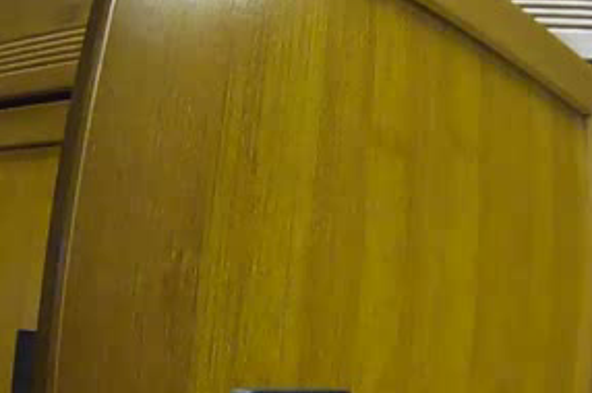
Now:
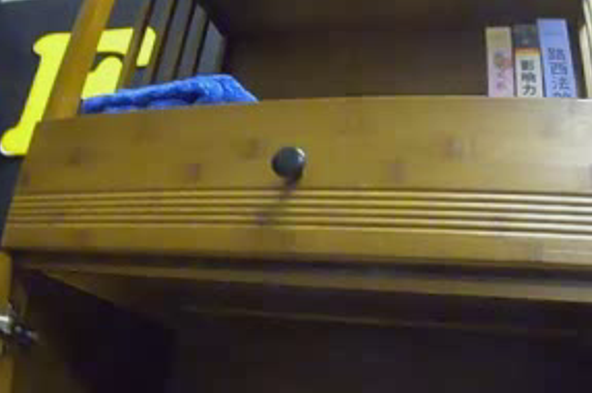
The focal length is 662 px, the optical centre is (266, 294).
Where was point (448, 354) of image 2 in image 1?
hidden
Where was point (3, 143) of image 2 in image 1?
out of view
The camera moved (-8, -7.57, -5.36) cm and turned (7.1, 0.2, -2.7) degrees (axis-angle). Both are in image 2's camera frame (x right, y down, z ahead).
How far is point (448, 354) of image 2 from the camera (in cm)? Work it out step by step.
Match in image 1: hidden, so can't triangulate
Depth by eye: about 71.3 cm
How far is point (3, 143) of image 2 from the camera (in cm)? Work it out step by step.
Match in image 1: out of view, so can't triangulate
Depth by eye: about 108.9 cm
